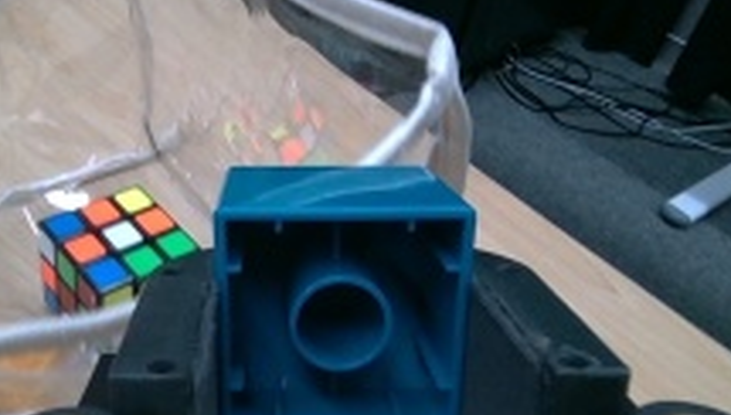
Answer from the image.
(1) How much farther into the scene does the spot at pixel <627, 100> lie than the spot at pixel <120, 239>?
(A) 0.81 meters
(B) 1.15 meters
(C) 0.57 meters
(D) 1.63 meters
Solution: D
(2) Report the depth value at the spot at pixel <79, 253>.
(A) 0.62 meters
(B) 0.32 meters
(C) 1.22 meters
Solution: B
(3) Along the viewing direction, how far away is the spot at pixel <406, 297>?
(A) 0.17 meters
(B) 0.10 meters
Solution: B
